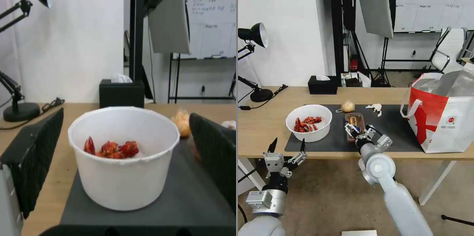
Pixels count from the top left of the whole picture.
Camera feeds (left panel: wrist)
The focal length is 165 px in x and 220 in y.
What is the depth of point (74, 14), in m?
0.759
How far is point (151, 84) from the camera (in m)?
3.048
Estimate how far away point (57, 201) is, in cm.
32.2
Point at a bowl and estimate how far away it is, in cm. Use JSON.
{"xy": [123, 161], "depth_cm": 24.7}
